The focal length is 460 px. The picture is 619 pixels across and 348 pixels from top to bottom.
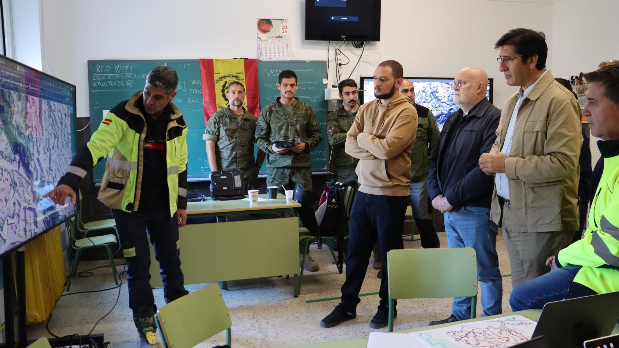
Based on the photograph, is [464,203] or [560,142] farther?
[464,203]

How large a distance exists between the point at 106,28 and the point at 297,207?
2988 millimetres

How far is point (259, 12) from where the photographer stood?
5.30 meters

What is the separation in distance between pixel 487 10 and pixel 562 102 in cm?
456

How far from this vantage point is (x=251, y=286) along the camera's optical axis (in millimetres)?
4023

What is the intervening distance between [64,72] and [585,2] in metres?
6.31

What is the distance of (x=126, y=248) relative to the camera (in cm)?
268

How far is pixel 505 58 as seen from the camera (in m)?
2.22

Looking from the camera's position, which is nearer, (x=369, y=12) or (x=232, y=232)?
(x=232, y=232)

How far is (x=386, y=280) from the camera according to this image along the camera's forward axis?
296 centimetres

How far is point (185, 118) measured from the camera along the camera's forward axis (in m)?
5.14

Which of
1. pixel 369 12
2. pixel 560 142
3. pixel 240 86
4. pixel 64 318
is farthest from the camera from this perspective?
pixel 369 12

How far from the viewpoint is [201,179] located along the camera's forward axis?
5.21m

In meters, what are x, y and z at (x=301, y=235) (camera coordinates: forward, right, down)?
(4.14, -0.07, 0.56)

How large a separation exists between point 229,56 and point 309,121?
129 cm

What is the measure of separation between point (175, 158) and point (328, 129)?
269cm

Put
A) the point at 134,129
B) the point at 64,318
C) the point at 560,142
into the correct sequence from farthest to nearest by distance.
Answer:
the point at 64,318, the point at 134,129, the point at 560,142

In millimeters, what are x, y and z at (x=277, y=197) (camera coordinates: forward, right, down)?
(4074, -289, 206)

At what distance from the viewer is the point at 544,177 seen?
2.07 meters

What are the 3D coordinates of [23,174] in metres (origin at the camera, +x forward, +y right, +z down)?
(2.31, -1.45, 0.00)

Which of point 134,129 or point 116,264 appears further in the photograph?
point 116,264

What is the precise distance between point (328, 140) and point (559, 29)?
11.9 feet

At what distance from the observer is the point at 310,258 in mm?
4789
